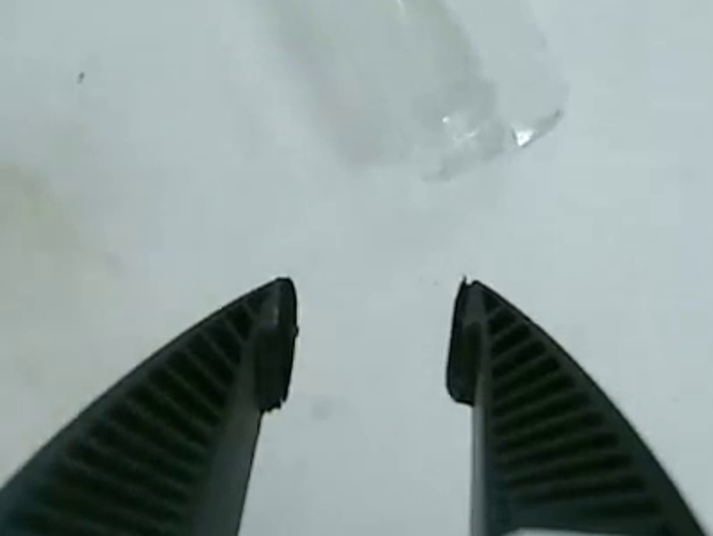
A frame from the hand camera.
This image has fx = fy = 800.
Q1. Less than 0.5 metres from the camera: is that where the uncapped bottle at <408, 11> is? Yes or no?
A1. yes

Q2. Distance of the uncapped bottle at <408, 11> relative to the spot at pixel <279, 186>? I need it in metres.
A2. It comes to 0.060 metres.

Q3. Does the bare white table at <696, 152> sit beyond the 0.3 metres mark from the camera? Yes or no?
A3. no

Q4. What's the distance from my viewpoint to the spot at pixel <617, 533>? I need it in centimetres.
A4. About 8.4 centimetres from the camera.

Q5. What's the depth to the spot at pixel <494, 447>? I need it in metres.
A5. It's roughly 0.097 metres from the lens.

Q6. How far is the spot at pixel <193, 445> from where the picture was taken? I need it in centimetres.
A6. The spot at pixel <193, 445> sits about 10.0 centimetres away.

